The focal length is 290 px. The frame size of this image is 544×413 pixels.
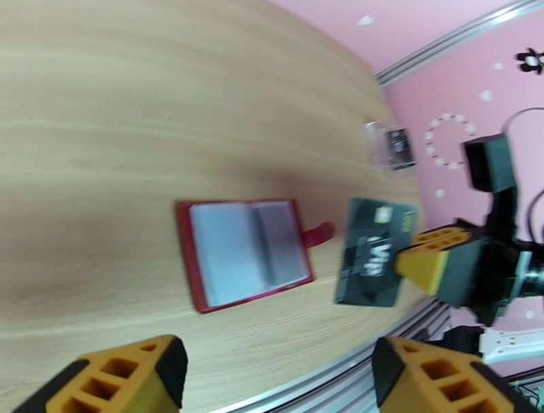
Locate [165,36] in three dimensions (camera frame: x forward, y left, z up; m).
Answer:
(0.300, 0.145, 0.233)

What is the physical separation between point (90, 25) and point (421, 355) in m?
0.417

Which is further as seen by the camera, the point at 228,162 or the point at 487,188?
the point at 228,162

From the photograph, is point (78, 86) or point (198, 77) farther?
point (198, 77)

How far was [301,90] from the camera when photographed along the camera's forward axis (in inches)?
17.98

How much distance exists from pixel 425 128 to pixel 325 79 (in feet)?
1.333

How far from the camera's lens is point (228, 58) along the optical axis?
0.363 metres

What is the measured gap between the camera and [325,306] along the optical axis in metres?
0.345

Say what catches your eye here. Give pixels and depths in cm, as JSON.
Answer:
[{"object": "credit card", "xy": [375, 253], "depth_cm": 20.4}]

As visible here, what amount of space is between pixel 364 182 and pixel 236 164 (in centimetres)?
27.0

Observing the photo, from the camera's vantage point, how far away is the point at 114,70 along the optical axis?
24.4cm

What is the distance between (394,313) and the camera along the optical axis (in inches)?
17.77

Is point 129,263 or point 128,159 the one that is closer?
point 129,263

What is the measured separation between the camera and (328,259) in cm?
37.3

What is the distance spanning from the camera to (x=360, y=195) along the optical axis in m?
0.476

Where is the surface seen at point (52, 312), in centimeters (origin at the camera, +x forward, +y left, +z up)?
(15.6, 17.3, -7.7)

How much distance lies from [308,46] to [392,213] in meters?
0.495

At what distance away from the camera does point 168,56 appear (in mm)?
295
